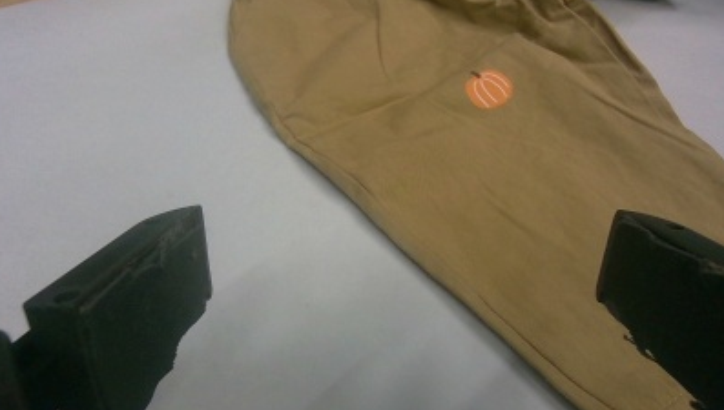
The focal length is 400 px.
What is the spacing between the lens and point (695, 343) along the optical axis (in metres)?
0.065

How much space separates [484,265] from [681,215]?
3.82 inches

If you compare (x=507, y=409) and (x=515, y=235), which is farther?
(x=515, y=235)

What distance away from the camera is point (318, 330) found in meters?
0.141

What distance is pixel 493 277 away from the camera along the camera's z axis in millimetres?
153

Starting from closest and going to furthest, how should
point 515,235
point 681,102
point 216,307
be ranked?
1. point 216,307
2. point 515,235
3. point 681,102

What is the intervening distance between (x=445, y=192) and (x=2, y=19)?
1.137 feet

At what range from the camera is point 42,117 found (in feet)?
0.714

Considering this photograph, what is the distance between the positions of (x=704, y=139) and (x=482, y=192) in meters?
0.136

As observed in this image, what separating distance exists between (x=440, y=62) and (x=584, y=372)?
18.7 cm

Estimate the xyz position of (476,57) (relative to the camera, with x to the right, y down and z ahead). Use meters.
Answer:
(0.072, -0.093, 0.247)

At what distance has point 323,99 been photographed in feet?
0.739

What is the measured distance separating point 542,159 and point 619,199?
0.126ft

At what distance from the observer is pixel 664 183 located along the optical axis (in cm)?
18.6

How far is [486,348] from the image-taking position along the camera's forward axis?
0.136 meters

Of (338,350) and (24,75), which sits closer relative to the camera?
(338,350)

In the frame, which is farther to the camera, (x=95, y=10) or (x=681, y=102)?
(x=95, y=10)

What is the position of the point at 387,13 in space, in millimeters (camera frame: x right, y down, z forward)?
(18, -136, 280)

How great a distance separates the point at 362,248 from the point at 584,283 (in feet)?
0.288

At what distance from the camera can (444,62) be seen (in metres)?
0.245

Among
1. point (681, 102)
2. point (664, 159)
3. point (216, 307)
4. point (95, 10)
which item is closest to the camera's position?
point (216, 307)

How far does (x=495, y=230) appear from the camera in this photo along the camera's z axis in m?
0.168

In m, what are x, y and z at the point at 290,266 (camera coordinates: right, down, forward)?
(-0.028, 0.025, 0.158)
